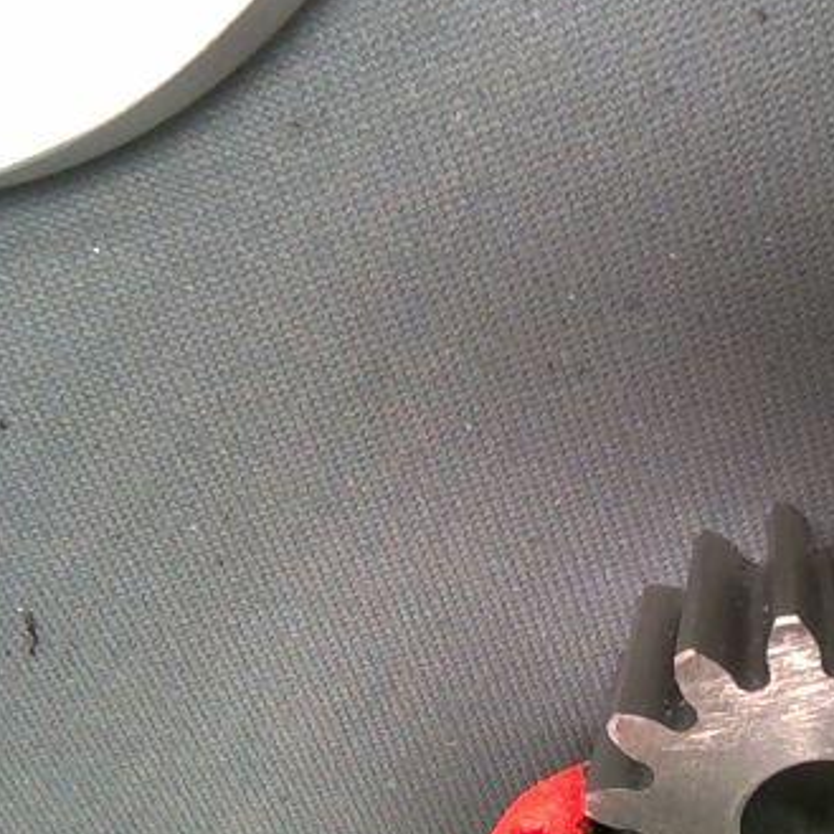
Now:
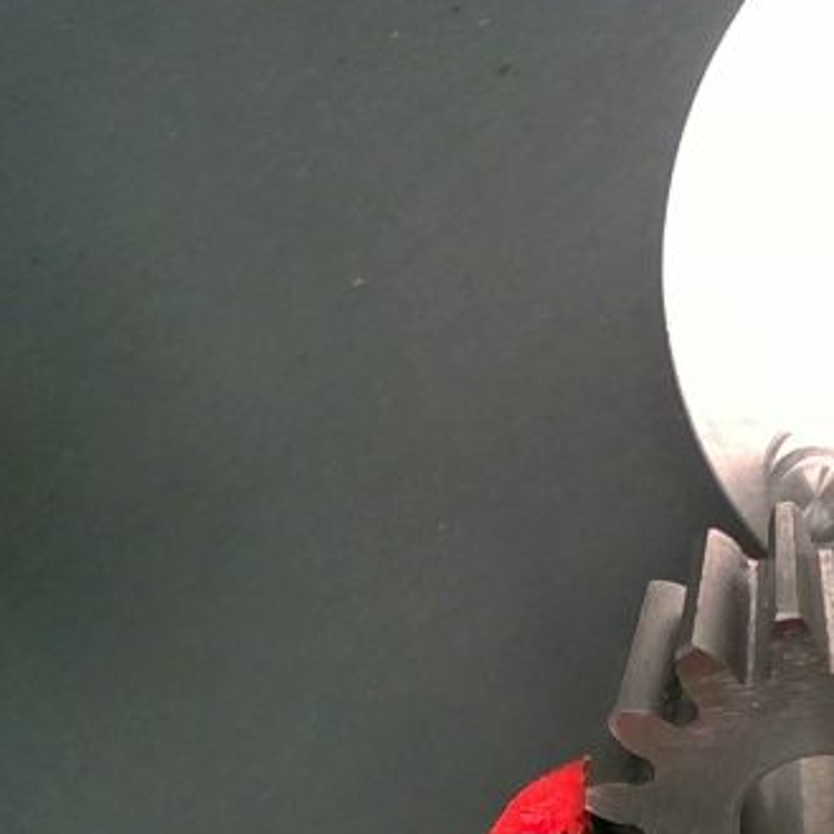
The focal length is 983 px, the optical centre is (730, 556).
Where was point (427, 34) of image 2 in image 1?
out of view
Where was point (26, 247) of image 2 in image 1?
out of view
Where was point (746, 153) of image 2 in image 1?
out of view
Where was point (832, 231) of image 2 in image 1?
out of view
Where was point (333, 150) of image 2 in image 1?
out of view
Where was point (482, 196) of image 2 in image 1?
out of view
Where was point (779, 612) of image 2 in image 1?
moved
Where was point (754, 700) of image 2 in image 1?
moved
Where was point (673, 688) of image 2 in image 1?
on the gripper
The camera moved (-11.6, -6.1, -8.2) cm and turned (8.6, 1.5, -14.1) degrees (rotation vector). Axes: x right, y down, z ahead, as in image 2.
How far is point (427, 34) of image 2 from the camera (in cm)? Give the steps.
In image 1: out of view, so can't triangulate
Depth by eye ≈ 15.6 cm
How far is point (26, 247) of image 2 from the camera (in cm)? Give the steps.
In image 1: out of view, so can't triangulate
Depth by eye ≈ 16.9 cm
